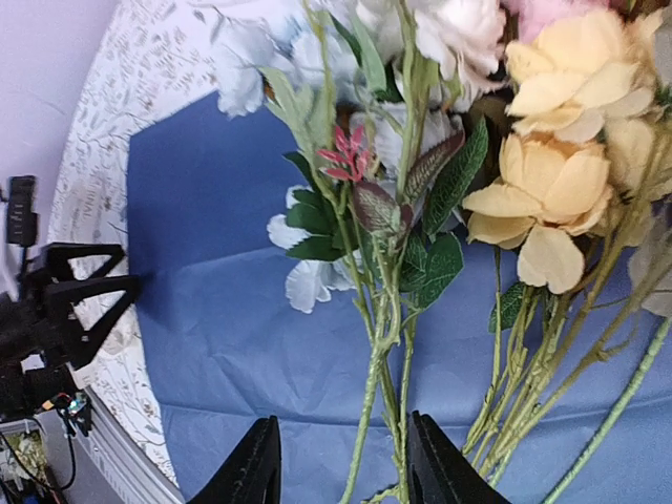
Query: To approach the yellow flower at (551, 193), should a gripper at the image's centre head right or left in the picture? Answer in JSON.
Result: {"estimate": "right"}
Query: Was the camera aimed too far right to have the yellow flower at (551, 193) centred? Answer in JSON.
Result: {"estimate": "no"}
